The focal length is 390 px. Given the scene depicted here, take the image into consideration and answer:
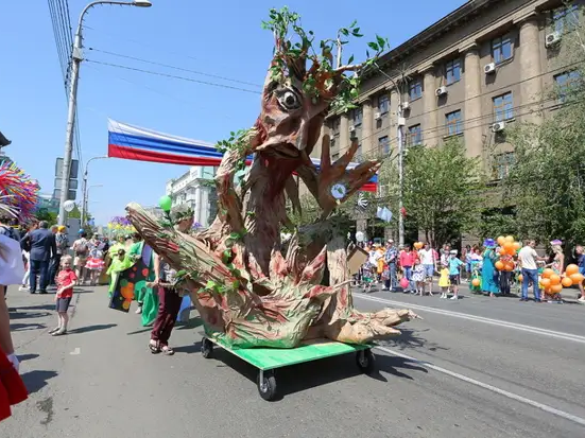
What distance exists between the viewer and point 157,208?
20.2 feet

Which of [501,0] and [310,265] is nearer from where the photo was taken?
[310,265]

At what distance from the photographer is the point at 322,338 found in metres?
4.98

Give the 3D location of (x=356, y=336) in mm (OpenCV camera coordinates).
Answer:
(740, 1372, 4544)

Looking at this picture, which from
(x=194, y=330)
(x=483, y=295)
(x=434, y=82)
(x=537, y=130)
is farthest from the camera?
(x=434, y=82)

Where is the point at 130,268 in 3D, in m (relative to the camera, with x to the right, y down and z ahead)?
(-3.04, 0.93, 7.16)

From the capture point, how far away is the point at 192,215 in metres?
5.62

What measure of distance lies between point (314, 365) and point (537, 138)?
16.7 m

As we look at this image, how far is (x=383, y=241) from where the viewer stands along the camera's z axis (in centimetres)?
2984

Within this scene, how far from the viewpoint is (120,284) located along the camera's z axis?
23.0 ft

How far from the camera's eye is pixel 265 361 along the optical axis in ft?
13.2

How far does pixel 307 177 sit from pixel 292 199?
449 mm

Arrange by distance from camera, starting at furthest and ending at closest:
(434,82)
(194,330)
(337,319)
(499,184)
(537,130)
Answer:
(434,82)
(499,184)
(537,130)
(194,330)
(337,319)

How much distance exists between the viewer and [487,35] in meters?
24.6

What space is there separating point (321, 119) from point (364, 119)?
29.9 metres

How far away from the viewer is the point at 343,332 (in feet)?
15.4

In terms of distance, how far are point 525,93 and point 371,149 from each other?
12284 millimetres

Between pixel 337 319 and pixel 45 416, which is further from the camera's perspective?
pixel 337 319

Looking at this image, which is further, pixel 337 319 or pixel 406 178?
pixel 406 178

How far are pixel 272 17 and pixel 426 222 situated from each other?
17.9 meters

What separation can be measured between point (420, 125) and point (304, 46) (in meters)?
26.0

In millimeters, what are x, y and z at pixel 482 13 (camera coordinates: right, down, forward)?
(11873, -12886, 24690)

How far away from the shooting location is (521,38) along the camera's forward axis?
22.6m
